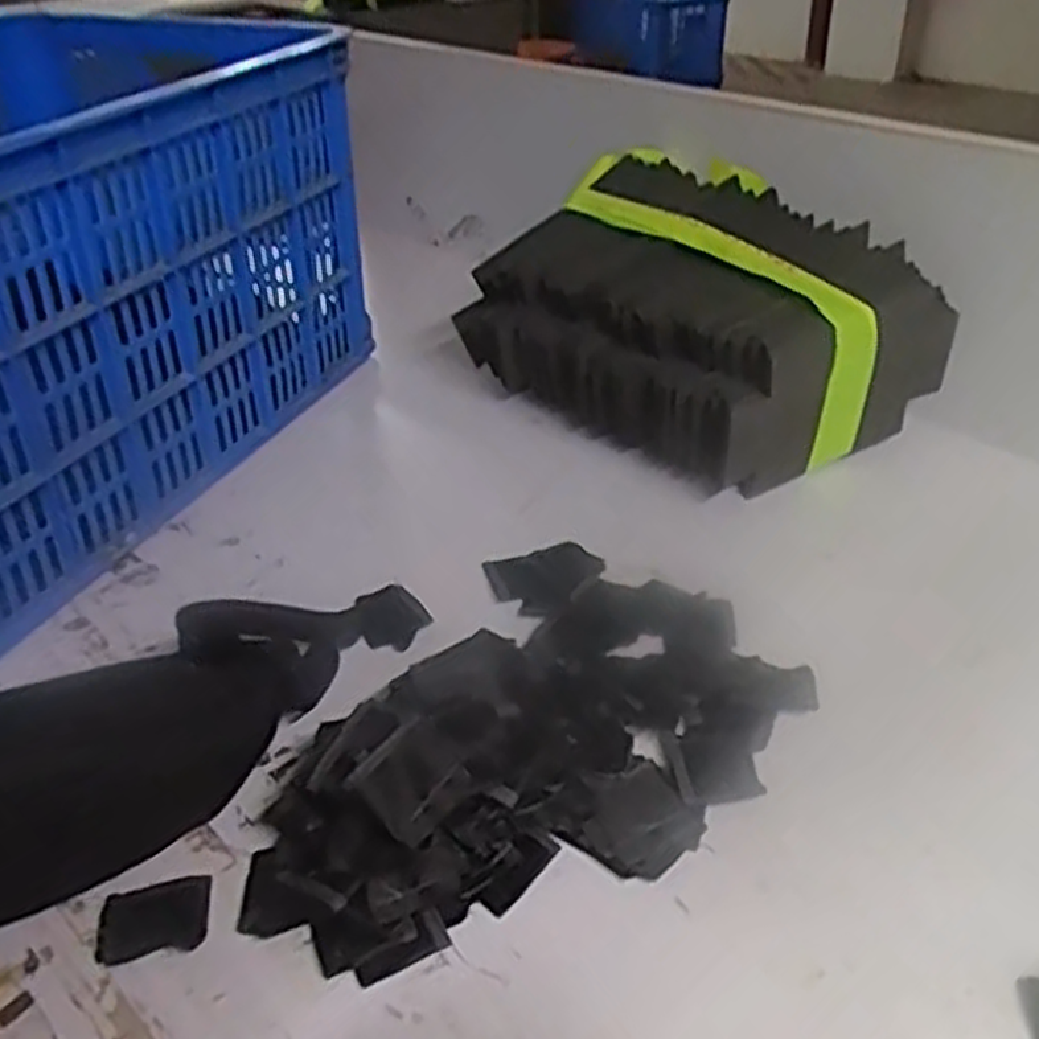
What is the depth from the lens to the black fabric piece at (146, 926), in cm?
52.2
